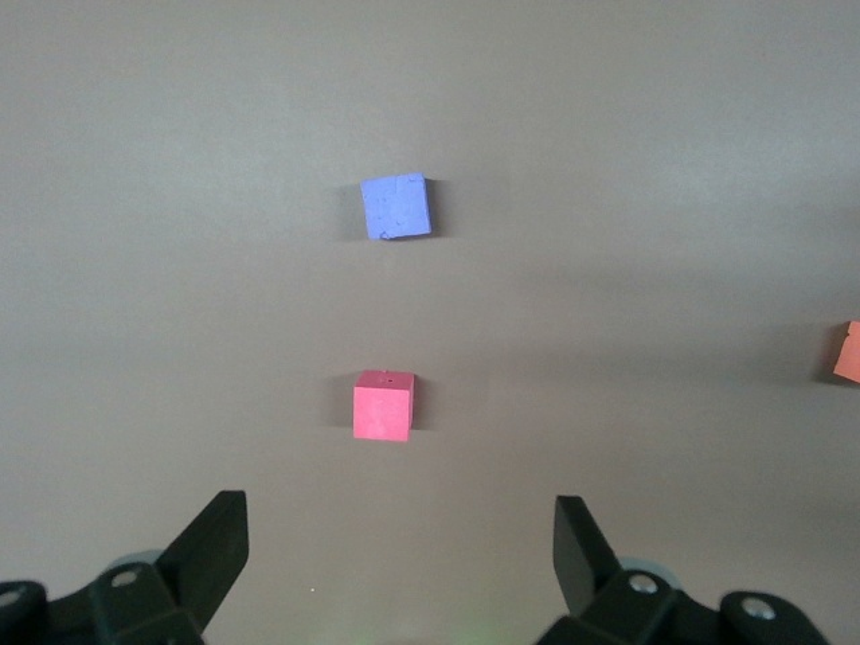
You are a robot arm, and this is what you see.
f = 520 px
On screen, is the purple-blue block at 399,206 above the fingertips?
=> Yes.
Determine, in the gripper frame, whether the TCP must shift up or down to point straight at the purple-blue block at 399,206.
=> It's up in the gripper's frame.
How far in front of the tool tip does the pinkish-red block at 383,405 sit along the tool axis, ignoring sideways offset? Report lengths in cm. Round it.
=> Roughly 39 centimetres ahead of the tips.
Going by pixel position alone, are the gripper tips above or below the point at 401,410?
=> The gripper tips appear below the point at 401,410 in the image.
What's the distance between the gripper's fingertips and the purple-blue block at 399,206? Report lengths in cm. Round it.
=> Distance is 39 centimetres.
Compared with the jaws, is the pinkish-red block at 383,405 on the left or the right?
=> Should be left.
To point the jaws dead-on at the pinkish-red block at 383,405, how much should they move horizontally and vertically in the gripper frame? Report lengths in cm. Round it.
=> Move 4 centimetres to the left and 5 centimetres down.
